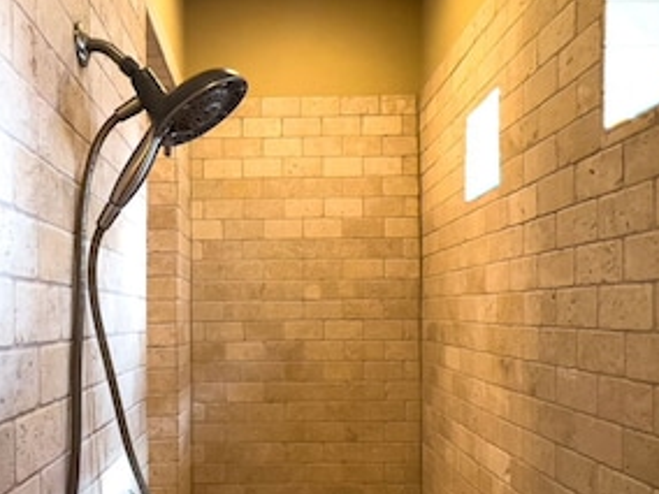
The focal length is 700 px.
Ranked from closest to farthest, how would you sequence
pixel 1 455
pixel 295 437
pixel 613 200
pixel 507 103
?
pixel 1 455 < pixel 613 200 < pixel 507 103 < pixel 295 437

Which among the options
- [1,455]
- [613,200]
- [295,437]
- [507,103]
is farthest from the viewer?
[295,437]

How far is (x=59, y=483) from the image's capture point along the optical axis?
3.70 feet

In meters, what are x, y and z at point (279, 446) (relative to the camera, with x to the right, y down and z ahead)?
(-0.23, 0.91, 3.09)

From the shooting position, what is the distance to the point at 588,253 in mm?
1555

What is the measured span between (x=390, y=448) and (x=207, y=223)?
4.32 feet

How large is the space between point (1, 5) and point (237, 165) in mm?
2272

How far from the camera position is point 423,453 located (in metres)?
3.10

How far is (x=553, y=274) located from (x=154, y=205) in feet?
5.10

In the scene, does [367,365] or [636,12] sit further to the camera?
[367,365]

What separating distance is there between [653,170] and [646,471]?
529mm

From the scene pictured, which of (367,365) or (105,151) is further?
(367,365)

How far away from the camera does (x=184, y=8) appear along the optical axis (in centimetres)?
327

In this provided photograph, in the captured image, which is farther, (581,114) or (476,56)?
(476,56)

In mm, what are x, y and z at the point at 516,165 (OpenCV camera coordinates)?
(494, -208, 2026)

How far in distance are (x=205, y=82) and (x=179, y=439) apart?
1.77m

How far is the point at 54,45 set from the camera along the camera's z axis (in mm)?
1191

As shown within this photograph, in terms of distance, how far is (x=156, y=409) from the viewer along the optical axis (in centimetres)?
255

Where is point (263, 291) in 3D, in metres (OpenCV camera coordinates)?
(-0.31, 0.21, 3.17)

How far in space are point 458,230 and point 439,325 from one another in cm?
43

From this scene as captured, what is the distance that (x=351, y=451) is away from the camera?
123 inches

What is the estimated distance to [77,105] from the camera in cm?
132

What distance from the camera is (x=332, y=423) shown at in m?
3.13
